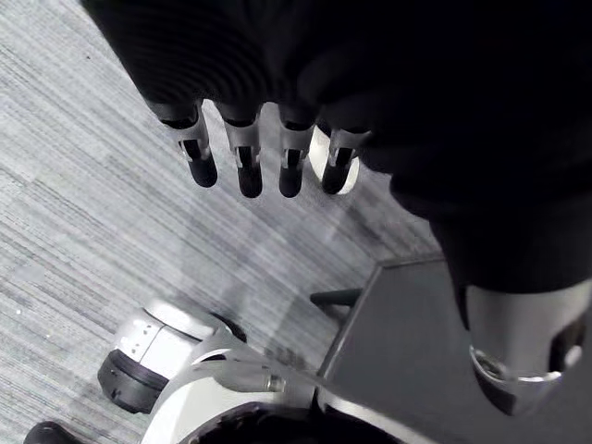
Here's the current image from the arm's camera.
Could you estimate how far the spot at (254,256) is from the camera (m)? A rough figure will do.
About 0.63 m
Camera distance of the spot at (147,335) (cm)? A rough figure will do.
About 24 cm
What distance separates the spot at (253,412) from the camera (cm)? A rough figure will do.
About 9 cm
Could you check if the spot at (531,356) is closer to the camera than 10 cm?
Yes
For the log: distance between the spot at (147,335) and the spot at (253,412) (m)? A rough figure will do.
About 0.19 m
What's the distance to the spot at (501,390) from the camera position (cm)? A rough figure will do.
About 8 cm
